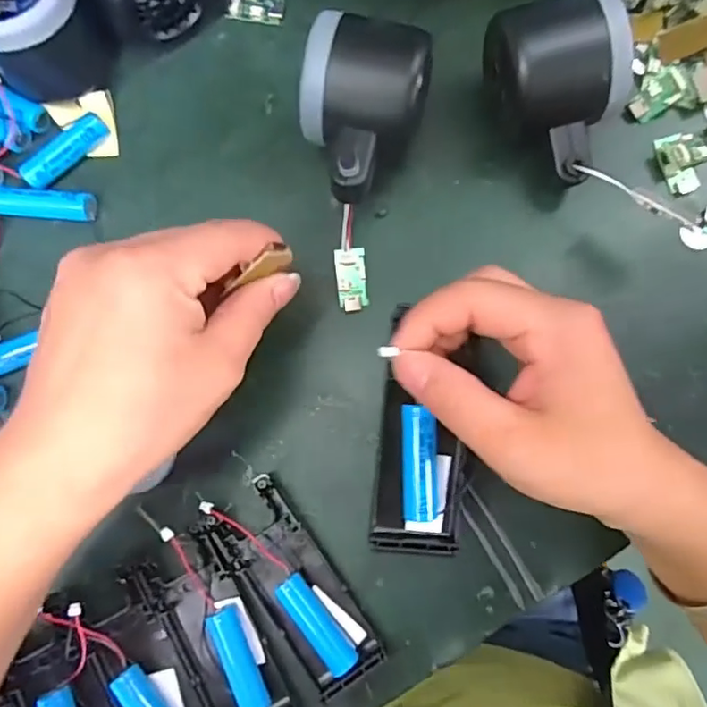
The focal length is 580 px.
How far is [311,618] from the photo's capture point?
272 millimetres

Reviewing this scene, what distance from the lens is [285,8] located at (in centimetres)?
31.6

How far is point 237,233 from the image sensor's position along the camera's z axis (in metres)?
0.21

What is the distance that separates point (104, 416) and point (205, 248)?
0.207ft

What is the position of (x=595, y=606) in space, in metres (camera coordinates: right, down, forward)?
(0.171, 0.179, 0.400)

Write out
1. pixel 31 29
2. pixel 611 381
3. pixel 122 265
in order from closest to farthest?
pixel 122 265
pixel 611 381
pixel 31 29

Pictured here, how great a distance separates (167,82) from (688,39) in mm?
269

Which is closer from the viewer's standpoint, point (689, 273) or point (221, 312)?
point (221, 312)

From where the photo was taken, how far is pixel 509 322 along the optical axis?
0.633 ft

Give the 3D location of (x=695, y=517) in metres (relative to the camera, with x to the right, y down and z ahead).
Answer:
(0.128, 0.061, 0.210)

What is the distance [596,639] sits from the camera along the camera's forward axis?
0.38 meters

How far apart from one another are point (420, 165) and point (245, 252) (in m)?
0.13

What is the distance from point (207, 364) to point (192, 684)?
177 millimetres

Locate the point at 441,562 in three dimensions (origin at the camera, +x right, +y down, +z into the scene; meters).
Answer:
(0.043, 0.103, 0.282)

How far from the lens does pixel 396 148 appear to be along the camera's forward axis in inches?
10.77

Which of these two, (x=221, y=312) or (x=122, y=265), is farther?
(x=221, y=312)

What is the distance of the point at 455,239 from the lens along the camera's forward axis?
308 millimetres

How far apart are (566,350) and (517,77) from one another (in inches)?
5.50

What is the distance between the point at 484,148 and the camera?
29.5cm

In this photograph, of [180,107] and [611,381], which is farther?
[180,107]

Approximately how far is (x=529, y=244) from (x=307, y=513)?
181 mm

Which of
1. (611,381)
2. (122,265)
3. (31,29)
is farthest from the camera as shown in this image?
(31,29)

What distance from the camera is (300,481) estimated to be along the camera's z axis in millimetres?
294
